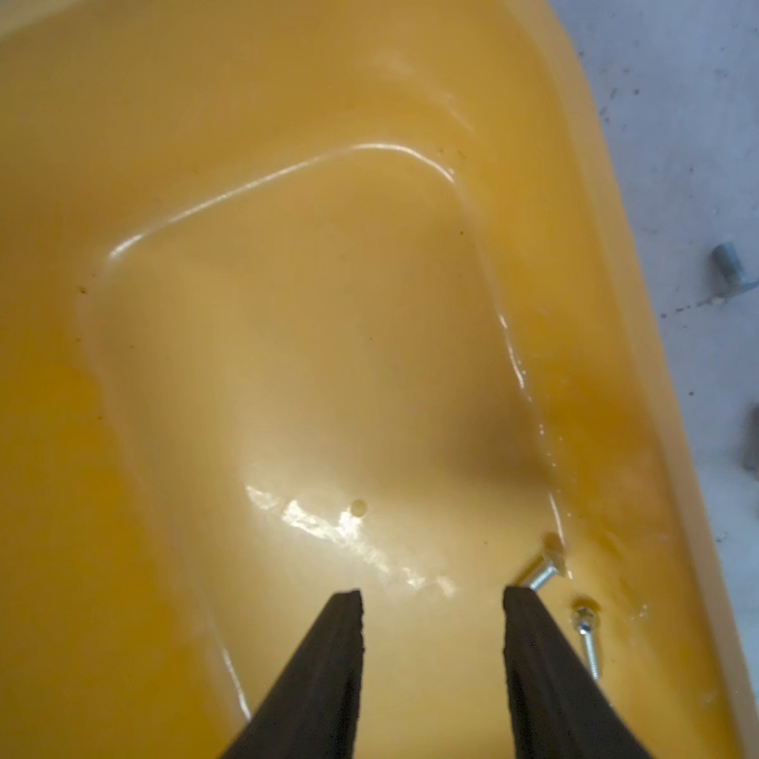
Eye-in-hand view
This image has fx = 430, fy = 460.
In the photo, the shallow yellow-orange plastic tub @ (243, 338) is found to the left of the gripper.
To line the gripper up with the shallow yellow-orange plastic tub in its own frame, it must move 1.3 inches up.
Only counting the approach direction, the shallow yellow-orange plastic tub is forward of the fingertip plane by 2.8 inches.
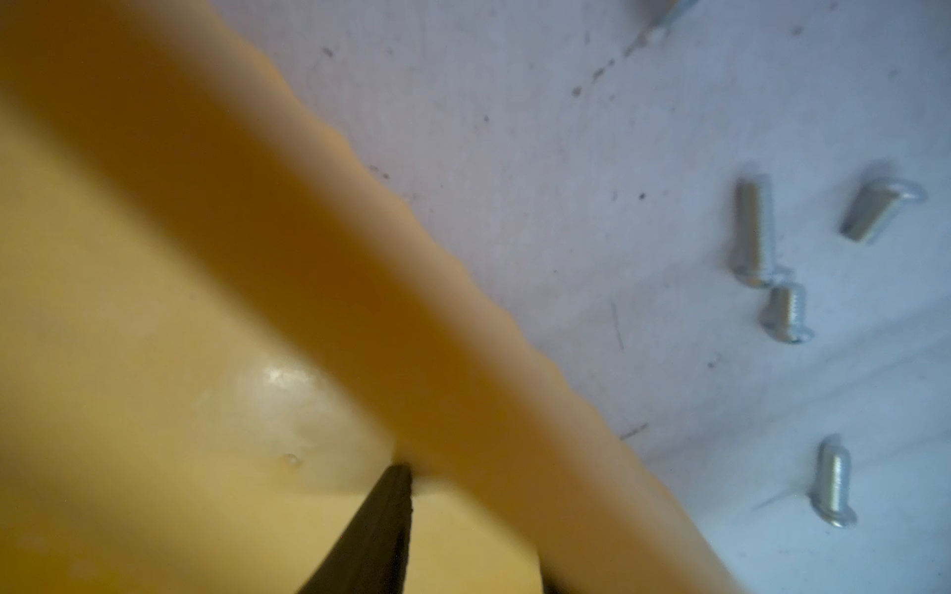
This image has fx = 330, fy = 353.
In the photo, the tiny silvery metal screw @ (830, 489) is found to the right of the gripper.
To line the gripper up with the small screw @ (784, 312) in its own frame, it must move 1.7 inches up.
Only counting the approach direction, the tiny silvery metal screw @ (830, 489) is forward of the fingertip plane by 0.3 inches.
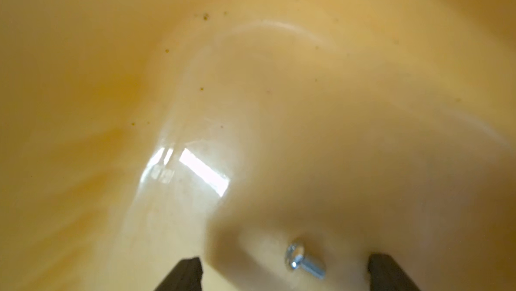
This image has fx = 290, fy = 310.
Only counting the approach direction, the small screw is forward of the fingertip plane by 0.3 inches.
